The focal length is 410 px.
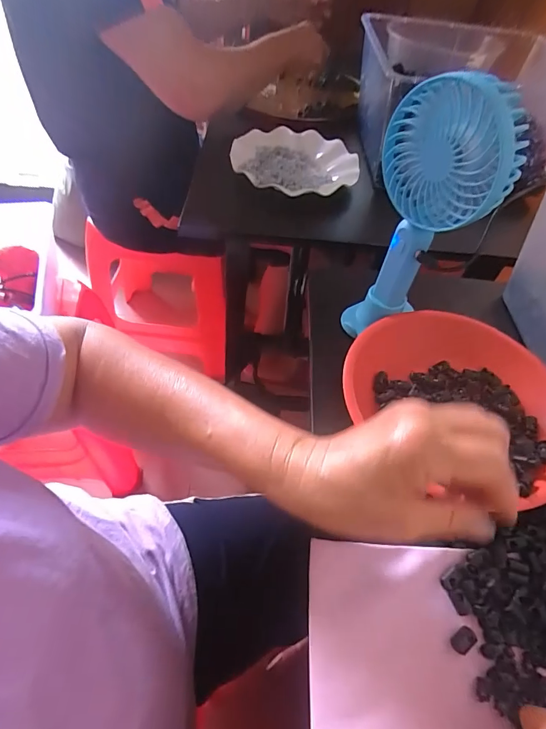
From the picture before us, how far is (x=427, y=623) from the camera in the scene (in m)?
0.264

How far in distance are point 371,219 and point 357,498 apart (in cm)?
56.6

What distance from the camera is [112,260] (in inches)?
41.85

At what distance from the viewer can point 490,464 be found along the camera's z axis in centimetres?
21.0

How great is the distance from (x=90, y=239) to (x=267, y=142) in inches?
24.19

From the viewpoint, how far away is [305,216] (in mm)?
547

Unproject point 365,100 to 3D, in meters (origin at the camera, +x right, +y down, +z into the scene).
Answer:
(0.149, -0.428, 0.660)

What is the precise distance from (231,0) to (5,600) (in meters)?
1.062

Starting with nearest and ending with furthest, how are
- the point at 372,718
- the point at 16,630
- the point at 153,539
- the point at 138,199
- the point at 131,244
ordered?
1. the point at 16,630
2. the point at 372,718
3. the point at 153,539
4. the point at 138,199
5. the point at 131,244

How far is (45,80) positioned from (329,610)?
2.748 ft

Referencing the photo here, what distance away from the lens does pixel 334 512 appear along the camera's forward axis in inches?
8.85

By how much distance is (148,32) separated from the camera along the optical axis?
0.543 metres

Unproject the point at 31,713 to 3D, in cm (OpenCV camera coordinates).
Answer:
(-11.1, 16.1, 18.8)

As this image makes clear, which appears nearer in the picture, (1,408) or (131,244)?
(1,408)

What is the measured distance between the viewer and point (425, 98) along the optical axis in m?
0.296

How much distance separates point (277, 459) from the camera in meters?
0.250

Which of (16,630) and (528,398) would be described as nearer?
(16,630)

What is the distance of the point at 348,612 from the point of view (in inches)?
10.37

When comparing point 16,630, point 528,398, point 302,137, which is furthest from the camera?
point 302,137

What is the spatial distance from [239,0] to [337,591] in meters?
1.046

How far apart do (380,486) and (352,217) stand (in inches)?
22.21

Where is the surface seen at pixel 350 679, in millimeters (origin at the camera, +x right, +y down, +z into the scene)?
(46, 187, 242)

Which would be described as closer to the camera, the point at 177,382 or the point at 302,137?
the point at 177,382
